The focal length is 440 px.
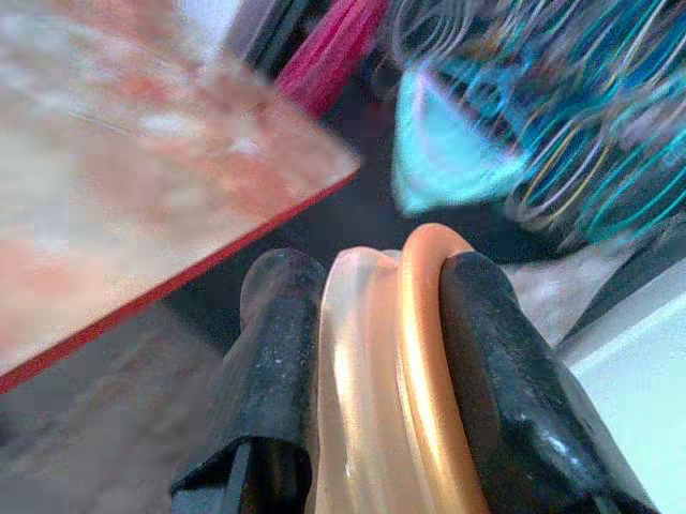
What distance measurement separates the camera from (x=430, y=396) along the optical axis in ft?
0.22

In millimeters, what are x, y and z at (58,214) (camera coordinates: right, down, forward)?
(-140, -21, 209)

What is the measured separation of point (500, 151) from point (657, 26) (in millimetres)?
234

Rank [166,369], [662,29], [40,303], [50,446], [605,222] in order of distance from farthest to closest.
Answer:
[166,369] > [50,446] > [605,222] > [662,29] > [40,303]

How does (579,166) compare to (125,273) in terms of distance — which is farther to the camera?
(579,166)

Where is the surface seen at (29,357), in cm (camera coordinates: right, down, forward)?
(-11.6, 3.6, 15.7)

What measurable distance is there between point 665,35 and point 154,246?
65.7 cm

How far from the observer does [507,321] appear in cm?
7.0

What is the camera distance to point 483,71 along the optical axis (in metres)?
0.62

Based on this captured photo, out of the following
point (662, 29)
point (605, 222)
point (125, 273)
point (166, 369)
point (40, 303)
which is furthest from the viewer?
point (166, 369)

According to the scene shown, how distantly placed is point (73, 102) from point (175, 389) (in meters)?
0.82

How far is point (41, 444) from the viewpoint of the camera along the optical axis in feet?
2.65

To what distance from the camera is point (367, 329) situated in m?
0.08

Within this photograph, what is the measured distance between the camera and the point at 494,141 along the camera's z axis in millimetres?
628

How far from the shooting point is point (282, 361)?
2.54 inches

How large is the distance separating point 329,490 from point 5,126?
0.26 meters

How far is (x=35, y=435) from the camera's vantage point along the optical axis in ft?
2.66

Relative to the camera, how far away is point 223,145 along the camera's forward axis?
0.36 m

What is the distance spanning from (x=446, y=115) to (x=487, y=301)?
24.47 inches

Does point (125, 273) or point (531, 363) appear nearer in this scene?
point (531, 363)

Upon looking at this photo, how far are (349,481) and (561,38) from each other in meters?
0.67

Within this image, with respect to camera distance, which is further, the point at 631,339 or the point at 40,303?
the point at 631,339

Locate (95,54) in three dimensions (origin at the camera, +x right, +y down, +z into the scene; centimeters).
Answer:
(-19.7, -16.0, 33.7)
